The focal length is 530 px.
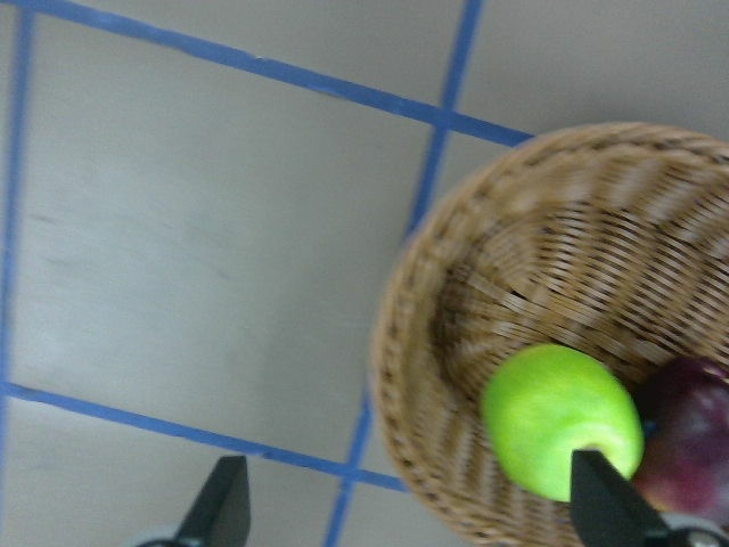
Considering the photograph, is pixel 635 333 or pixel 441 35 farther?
pixel 635 333

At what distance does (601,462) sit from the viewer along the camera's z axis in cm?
13.5

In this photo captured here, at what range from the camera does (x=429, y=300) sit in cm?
30.8

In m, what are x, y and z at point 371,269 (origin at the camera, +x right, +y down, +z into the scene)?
(0.003, -0.002, 0.324)

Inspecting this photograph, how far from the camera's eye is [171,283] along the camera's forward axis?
1.073 feet

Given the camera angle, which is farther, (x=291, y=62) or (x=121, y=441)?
(x=121, y=441)

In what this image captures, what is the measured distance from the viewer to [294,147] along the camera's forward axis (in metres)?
0.306

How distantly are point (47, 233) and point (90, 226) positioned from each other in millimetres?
27

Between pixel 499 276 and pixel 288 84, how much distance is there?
16.4cm

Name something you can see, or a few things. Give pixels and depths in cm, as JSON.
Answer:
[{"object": "green apple", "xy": [558, 421], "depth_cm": 27.4}]

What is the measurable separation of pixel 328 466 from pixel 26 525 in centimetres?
22.1

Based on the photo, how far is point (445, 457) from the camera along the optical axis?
1.025ft

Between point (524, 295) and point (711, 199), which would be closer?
point (711, 199)

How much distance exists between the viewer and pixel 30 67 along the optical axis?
29.6cm

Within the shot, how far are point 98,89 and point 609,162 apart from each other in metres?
0.278

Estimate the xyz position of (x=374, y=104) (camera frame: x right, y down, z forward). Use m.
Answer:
(0.004, -0.096, 0.300)

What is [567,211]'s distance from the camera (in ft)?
0.996

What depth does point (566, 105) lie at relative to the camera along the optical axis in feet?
0.985
